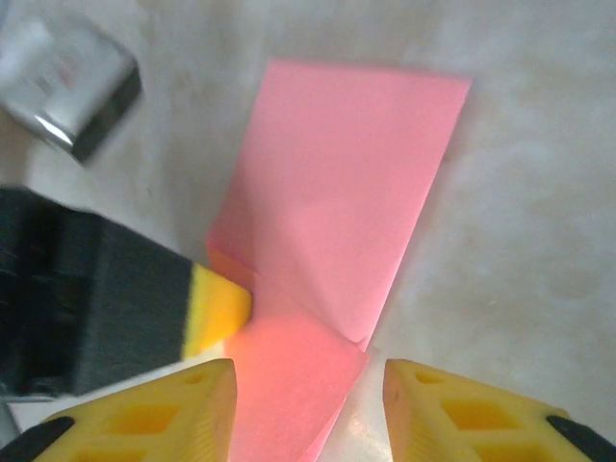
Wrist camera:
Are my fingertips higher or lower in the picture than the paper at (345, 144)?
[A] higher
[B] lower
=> [B]
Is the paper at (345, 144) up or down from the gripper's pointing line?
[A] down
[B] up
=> [B]
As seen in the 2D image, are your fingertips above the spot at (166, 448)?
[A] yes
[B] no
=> [A]
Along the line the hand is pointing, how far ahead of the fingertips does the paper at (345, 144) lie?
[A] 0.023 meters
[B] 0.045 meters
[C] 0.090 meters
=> [C]
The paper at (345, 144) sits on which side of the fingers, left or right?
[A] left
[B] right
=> [B]
